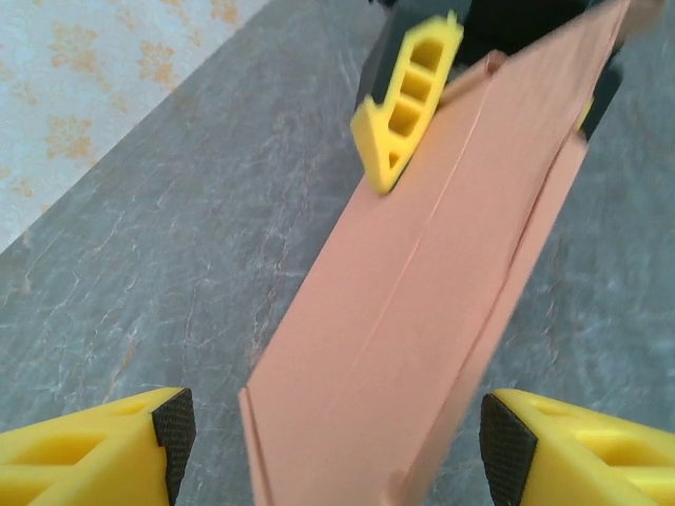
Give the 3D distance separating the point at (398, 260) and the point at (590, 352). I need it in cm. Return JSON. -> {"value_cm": 13.5}
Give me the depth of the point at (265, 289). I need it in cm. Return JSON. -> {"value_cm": 28.2}
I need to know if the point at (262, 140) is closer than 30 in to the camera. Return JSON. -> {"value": true}
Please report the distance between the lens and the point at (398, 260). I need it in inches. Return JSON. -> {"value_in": 4.8}
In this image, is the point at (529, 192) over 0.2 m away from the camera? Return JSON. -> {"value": false}
